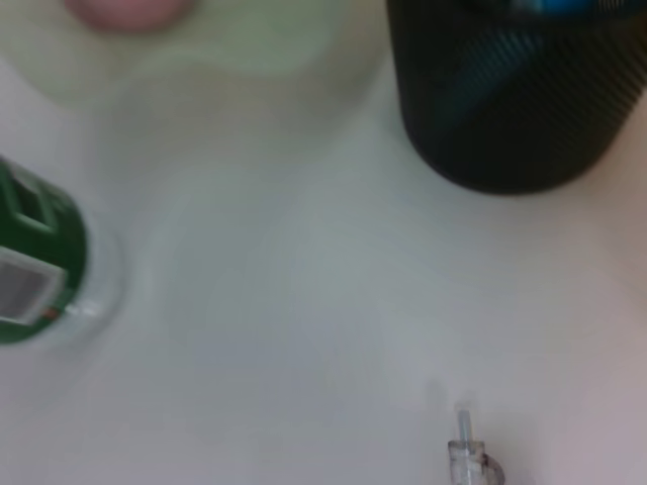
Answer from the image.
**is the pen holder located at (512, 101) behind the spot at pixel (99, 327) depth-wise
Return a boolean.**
false

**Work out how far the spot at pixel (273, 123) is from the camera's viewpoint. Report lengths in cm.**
roughly 24.2 cm

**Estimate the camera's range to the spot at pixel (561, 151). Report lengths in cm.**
roughly 18.7 cm

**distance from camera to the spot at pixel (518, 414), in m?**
roughly 0.200 m

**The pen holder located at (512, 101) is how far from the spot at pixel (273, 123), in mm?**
roughly 108 mm

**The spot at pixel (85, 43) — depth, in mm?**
roughly 266 mm

